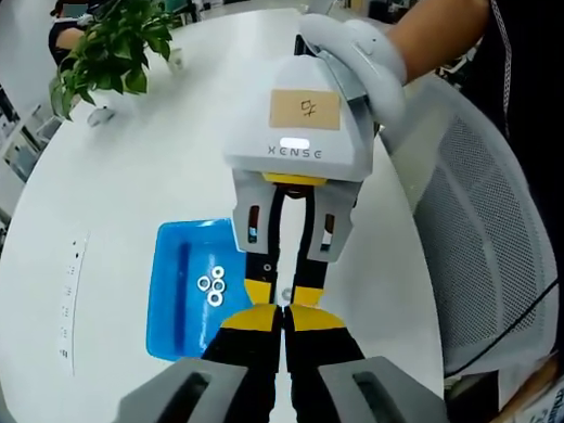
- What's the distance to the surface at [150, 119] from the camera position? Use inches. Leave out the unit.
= 18.8
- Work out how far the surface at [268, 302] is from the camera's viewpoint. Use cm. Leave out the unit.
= 16.3
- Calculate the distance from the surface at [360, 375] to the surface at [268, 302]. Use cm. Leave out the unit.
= 11.8
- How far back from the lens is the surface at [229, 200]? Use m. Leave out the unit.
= 0.340
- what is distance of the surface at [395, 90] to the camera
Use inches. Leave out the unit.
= 2.7
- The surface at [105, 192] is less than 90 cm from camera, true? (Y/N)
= Y
